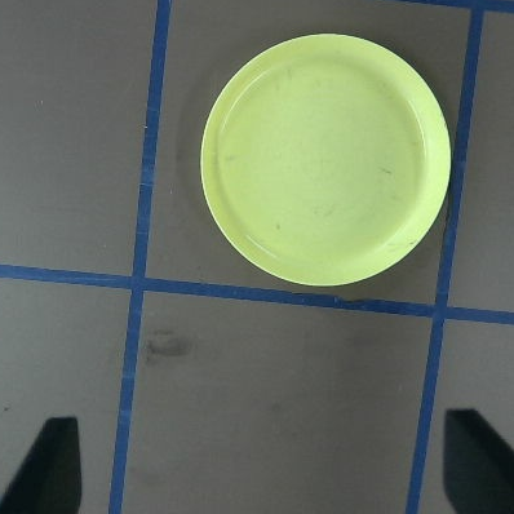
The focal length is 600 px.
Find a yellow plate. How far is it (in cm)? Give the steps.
Pixel: (326, 151)
Opposite edges: (326, 35), (326, 284)
Span in the image = 284 - 35 = 249 px
Physical span ~ 18.5 cm
Distance from the camera = focal length * physical span / span in the image = 600 * 18.5 / 249 = 44.6 cm
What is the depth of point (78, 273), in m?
0.460
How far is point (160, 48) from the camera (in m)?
0.447
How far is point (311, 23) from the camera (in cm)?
44.9
